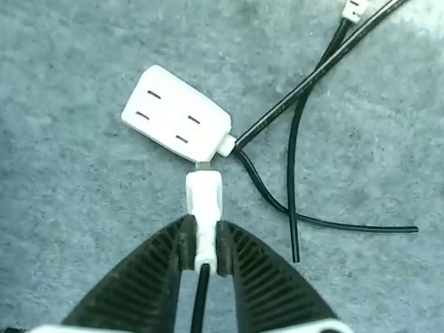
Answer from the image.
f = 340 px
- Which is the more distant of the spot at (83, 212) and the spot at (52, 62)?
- the spot at (83, 212)
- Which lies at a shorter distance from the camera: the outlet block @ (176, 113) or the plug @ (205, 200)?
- the plug
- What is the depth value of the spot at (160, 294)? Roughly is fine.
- approx. 9 centimeters
